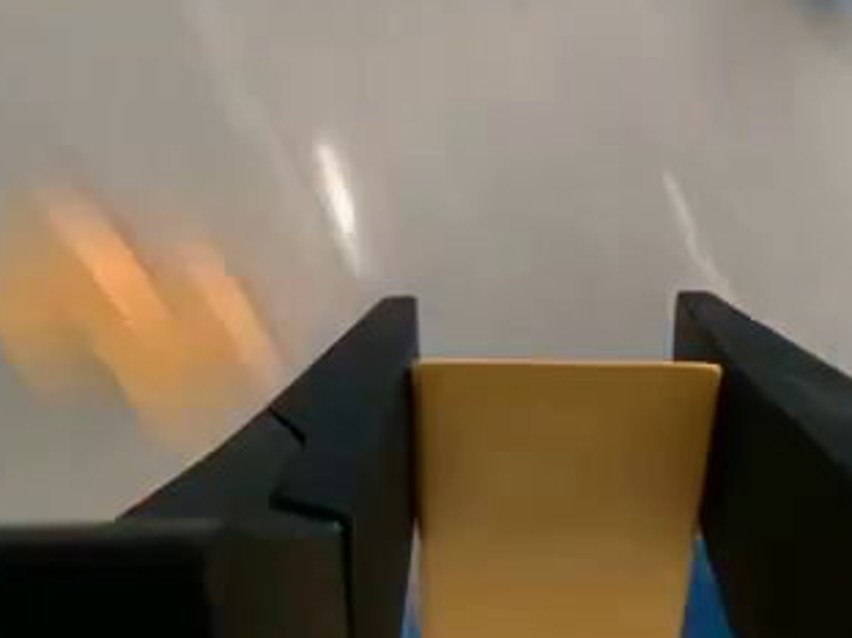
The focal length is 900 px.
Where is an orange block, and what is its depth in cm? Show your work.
Position in the image: (565, 488)
Endpoints: (420, 525), (697, 525)
Span in the image = 697 − 420 = 277 px
Actual span ≈ 2.8 cm
Distance from the camera = focal length × actual span ÷ span in the image = 900 × 2.8 ÷ 277 = 9.1 cm
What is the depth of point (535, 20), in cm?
24.9
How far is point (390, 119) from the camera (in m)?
0.249
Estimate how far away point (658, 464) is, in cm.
8.8
